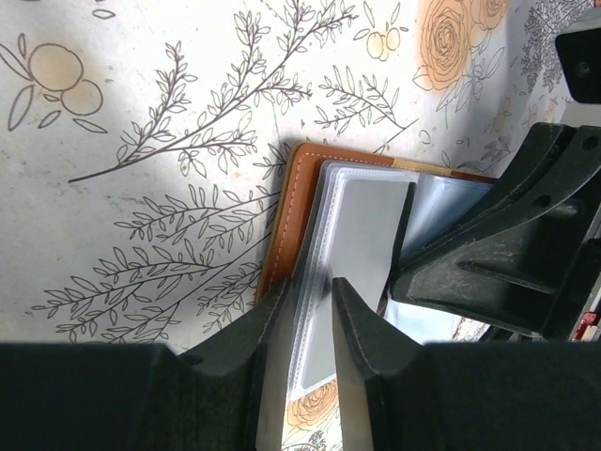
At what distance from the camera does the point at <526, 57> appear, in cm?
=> 23
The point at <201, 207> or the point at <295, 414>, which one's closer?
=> point at <201, 207>
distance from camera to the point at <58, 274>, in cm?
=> 10
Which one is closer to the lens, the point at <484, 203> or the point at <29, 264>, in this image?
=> point at <29, 264>
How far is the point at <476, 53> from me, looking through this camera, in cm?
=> 19
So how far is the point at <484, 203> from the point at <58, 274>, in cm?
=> 18
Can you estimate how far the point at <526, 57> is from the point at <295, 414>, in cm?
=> 23
